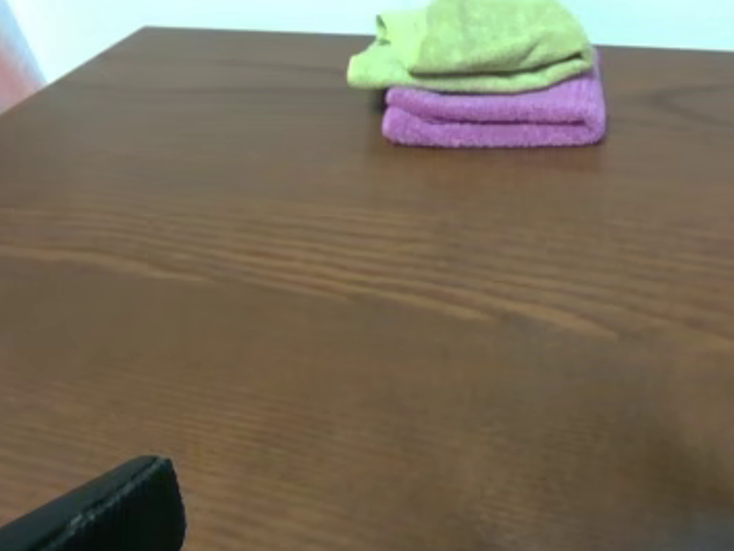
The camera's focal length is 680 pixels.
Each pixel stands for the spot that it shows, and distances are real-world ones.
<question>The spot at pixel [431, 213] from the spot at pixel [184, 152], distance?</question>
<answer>20.3 centimetres</answer>
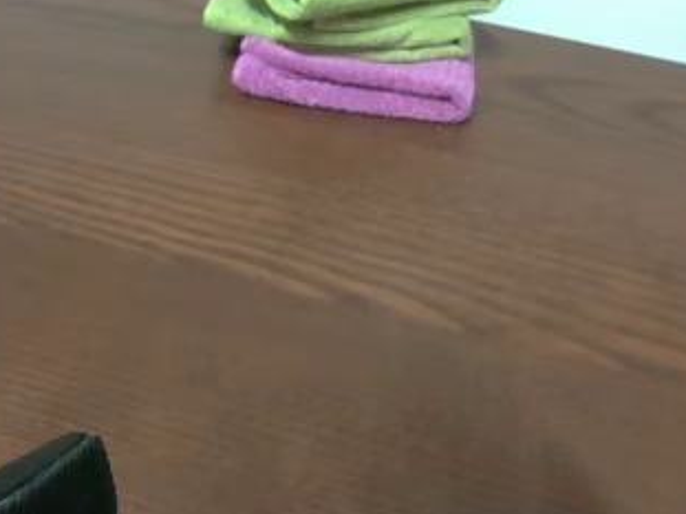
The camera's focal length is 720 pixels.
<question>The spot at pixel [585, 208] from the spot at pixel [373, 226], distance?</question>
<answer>12.4 centimetres</answer>
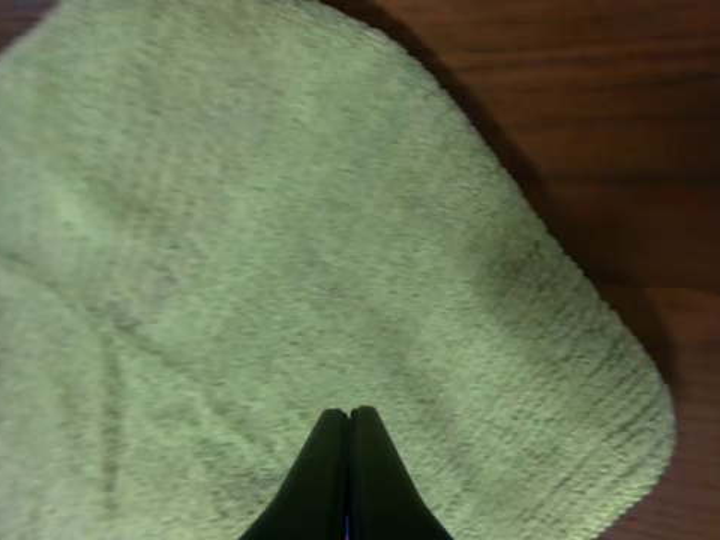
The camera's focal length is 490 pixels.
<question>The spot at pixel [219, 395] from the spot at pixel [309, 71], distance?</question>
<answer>12.0 centimetres</answer>
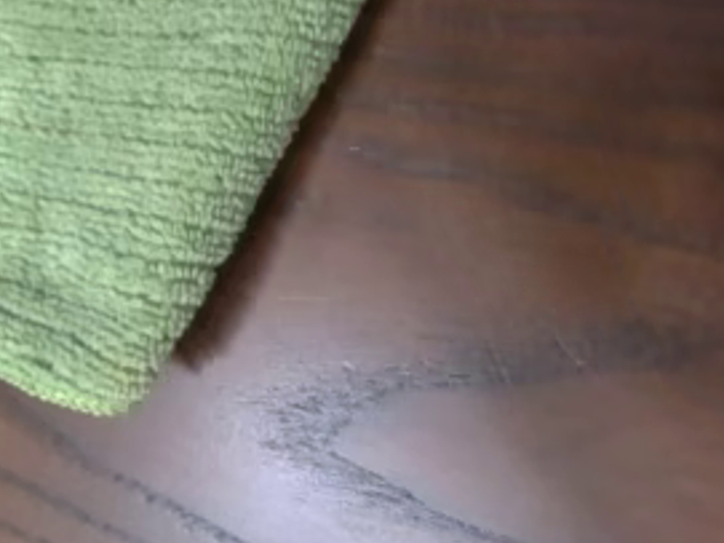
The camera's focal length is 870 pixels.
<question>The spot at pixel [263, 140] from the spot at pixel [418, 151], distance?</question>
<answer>3.1 centimetres</answer>
